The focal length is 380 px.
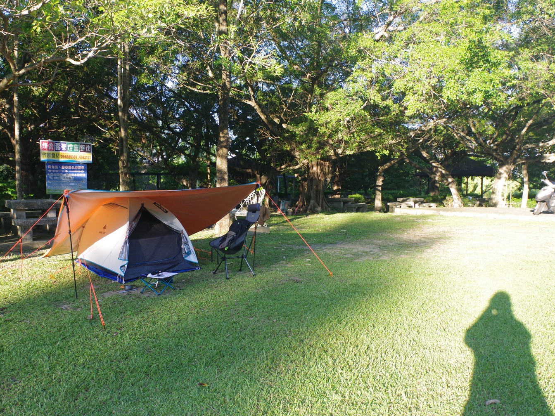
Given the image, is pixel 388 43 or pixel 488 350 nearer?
pixel 488 350

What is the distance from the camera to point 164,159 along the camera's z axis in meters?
18.7

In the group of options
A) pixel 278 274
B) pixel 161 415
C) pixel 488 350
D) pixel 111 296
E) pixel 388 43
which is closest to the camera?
pixel 161 415

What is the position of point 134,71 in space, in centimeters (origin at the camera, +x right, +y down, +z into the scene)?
(-440, -420, 1158)

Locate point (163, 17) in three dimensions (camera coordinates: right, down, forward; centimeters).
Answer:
(-220, -365, 725)

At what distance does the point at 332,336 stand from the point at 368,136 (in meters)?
10.9

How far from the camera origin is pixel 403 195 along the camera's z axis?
82.5ft

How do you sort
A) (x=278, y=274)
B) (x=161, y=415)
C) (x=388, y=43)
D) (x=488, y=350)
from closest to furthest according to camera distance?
(x=161, y=415), (x=488, y=350), (x=278, y=274), (x=388, y=43)

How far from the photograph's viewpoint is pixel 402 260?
6.66 m

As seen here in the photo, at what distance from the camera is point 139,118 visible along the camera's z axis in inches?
637

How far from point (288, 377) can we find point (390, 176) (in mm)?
25895

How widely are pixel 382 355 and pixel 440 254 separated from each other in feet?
15.0

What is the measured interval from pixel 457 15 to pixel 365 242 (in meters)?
7.67

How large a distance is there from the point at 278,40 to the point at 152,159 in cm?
957

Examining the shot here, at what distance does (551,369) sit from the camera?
289 centimetres

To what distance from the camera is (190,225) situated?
6922mm

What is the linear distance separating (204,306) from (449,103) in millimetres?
10454

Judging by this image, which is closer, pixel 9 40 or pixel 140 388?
pixel 140 388

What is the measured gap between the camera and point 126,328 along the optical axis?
3668mm

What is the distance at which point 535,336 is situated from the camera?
135 inches

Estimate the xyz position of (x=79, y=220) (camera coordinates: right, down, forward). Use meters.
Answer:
(-2.89, 0.18, 5.46)

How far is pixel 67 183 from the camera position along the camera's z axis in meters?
9.05

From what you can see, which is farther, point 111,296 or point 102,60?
point 102,60
